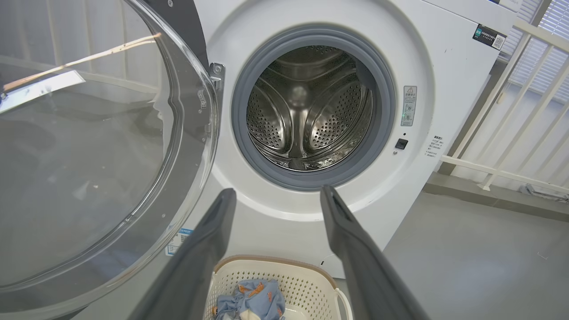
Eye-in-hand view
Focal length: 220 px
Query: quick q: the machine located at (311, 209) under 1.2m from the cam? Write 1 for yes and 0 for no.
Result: 1
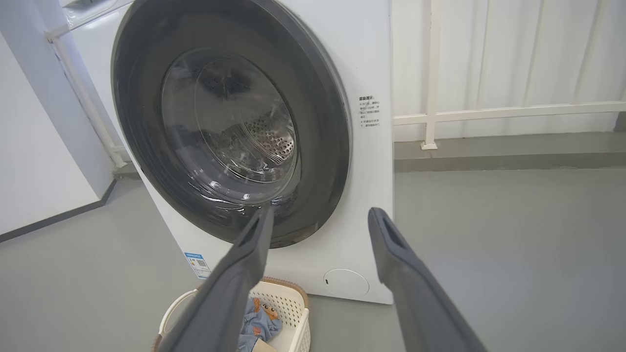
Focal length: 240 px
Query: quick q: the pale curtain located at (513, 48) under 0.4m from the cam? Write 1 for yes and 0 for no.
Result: 0
